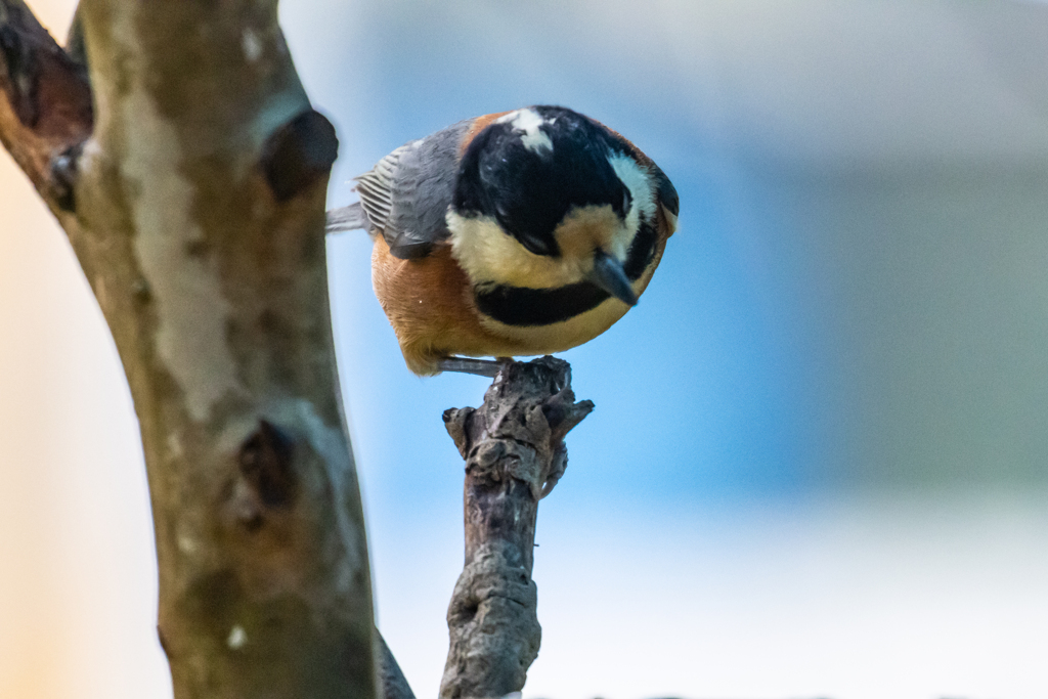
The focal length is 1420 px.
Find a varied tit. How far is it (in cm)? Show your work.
Pixel: (511, 235)
Endpoints: (373, 270), (673, 191)
Apparent size = sqrt((673 - 373)^2 + (270 - 191)^2) = 310 px
Real size: about 5.6 cm
Distance from the camera = focal length * real size / apparent size = 1420 * 5.6 / 310 = 25.7 cm
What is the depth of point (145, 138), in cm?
14.7
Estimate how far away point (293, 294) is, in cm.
15.0
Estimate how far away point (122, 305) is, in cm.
14.9
